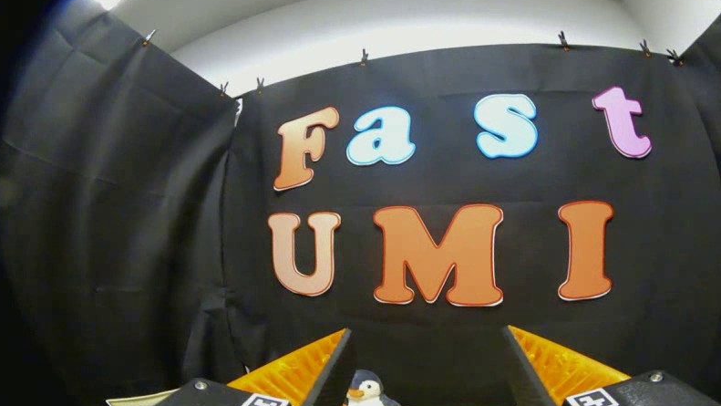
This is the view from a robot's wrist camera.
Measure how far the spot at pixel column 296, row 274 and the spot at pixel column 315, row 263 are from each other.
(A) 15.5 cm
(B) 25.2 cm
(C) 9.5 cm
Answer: (C) 9.5 cm
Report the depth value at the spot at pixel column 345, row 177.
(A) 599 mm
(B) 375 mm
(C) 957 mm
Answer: (C) 957 mm
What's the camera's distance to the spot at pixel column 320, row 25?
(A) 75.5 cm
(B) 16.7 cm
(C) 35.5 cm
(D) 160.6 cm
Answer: (D) 160.6 cm
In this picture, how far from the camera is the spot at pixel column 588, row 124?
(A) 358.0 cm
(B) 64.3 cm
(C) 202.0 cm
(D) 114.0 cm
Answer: (B) 64.3 cm
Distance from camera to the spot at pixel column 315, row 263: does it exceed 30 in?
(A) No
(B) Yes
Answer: (B) Yes
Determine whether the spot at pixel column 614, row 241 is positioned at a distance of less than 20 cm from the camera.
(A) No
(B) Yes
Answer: (A) No
